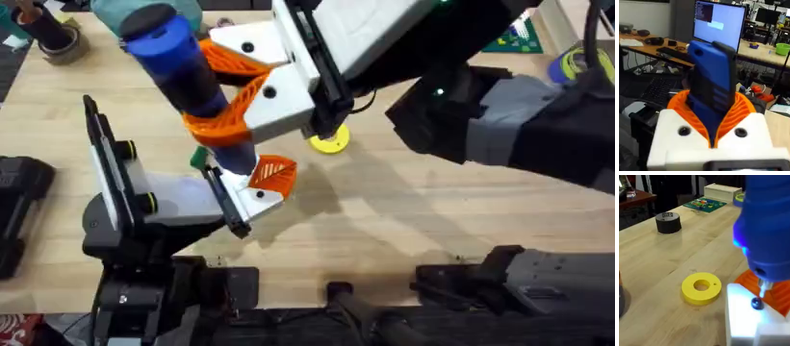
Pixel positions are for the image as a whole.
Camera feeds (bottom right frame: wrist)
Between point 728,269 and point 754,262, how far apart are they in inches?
13.68

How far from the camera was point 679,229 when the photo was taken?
0.65 metres

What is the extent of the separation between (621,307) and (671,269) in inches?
6.11

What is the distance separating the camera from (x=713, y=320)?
33.0 cm

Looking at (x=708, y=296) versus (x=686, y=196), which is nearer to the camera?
(x=708, y=296)

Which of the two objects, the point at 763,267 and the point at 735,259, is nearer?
the point at 763,267

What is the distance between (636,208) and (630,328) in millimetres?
3574

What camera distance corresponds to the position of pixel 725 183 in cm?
166.0

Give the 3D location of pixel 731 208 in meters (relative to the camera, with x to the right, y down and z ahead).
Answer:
(0.132, -0.252, 0.839)

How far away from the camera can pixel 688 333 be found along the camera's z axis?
1.023 ft

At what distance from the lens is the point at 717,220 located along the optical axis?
0.72 meters

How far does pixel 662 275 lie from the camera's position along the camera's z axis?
44.4 cm

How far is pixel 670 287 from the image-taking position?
1.342 feet

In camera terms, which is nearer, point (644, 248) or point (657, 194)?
point (644, 248)

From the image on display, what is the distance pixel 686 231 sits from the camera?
641 millimetres

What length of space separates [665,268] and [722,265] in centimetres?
15.2

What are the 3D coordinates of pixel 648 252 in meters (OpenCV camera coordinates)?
(-0.165, -0.023, 0.532)
